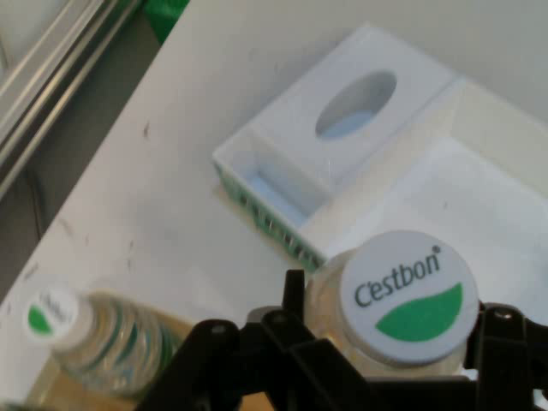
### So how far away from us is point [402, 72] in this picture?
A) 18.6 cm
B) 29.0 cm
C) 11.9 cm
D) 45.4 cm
D

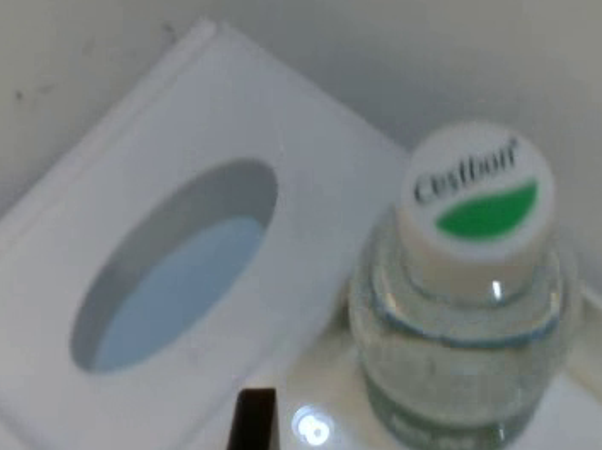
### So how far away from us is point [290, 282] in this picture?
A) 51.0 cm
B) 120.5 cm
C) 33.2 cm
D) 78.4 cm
C

